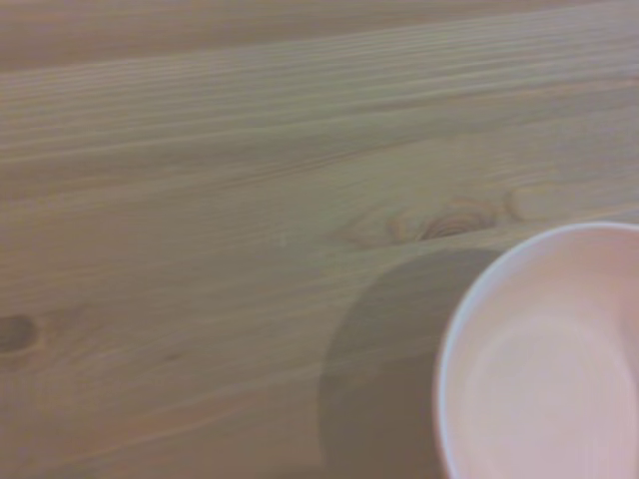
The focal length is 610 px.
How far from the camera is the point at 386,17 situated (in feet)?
0.96

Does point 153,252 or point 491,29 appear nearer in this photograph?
point 153,252

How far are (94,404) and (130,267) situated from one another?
52 millimetres

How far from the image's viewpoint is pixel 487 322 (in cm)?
24.2

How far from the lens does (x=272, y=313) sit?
0.24m

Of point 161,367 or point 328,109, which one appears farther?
point 328,109

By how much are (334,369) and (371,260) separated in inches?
1.87

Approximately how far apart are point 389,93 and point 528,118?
6.5cm

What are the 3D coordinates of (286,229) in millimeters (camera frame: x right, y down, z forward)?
(-13, -6, 254)

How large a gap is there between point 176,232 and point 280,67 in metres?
0.09

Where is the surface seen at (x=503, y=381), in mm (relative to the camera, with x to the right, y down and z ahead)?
(73, 55, 242)

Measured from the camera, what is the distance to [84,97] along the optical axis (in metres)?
0.26

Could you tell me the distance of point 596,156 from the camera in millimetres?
282

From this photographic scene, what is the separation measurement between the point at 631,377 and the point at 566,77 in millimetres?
141

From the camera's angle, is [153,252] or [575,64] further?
[575,64]

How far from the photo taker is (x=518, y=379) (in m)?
0.24

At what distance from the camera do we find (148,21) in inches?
10.95

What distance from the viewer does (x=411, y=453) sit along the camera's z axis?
0.762 ft

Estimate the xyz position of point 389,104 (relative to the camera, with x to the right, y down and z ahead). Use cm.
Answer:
(3.3, -6.3, 27.9)

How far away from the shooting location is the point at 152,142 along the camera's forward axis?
259 millimetres

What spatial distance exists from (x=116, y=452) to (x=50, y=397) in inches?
1.21
